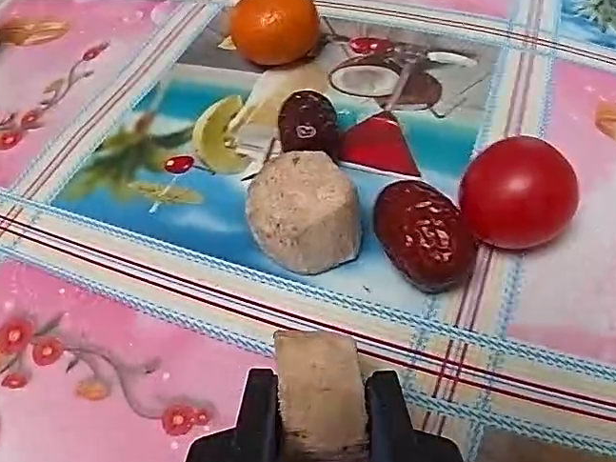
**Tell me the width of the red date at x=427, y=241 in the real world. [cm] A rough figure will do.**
2

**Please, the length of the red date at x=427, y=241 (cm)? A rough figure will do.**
3

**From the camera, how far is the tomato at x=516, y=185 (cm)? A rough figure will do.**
14

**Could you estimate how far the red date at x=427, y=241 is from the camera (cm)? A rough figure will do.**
14

